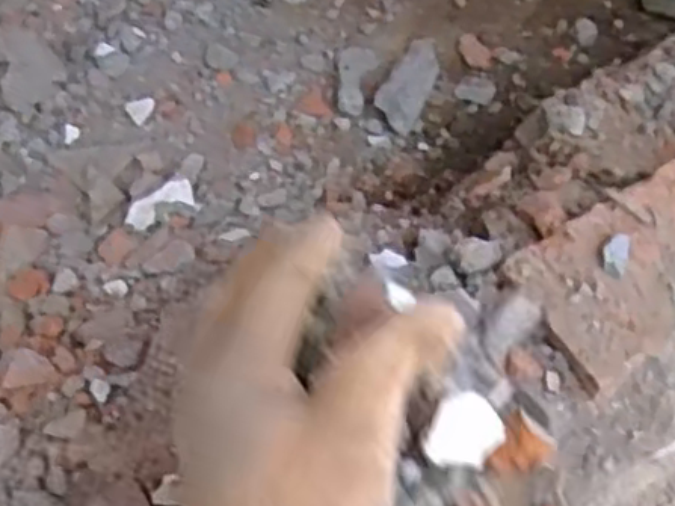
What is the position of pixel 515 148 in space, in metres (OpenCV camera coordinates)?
(0.109, -0.064, 0.599)

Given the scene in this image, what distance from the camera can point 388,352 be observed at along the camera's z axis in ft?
1.091

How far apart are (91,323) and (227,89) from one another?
0.217m

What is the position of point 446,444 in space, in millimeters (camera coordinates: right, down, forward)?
(39, 69, 350)

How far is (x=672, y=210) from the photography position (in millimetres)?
527

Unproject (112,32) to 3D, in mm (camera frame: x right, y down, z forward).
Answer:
(-173, -170, 751)

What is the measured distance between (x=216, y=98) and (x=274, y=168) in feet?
0.254

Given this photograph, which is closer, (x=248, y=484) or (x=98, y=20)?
(x=248, y=484)

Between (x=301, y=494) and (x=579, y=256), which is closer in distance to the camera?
(x=301, y=494)

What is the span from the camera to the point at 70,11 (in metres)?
0.756

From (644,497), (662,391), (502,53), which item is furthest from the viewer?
(502,53)

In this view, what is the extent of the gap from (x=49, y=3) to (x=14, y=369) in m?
0.337

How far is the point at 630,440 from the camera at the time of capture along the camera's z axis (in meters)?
0.495

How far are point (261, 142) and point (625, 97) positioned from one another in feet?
0.830

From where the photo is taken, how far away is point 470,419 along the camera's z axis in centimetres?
35.4

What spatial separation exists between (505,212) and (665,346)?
11.5 cm

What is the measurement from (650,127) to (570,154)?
0.057 metres

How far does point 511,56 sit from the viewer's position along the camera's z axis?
2.426 ft

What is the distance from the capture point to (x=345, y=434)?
32.8 cm

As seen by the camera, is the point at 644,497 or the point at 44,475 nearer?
the point at 44,475

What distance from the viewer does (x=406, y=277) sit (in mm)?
535

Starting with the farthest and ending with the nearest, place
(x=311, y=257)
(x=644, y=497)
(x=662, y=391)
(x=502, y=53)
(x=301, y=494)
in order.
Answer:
(x=502, y=53)
(x=644, y=497)
(x=662, y=391)
(x=311, y=257)
(x=301, y=494)

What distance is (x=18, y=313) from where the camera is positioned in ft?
2.061
